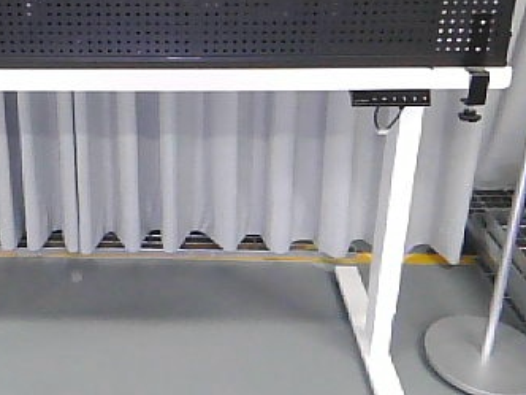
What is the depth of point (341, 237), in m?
2.18
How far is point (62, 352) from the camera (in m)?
1.90
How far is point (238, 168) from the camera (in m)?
2.12
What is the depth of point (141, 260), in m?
2.26
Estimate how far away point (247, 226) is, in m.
2.23
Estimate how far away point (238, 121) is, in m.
2.05
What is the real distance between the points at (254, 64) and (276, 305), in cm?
98.1
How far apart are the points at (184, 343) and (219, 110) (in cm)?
60.2
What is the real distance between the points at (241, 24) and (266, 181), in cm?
94.7
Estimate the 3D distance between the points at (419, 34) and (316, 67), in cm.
17.4
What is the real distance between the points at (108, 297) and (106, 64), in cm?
99.8
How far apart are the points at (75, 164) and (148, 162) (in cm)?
20.8
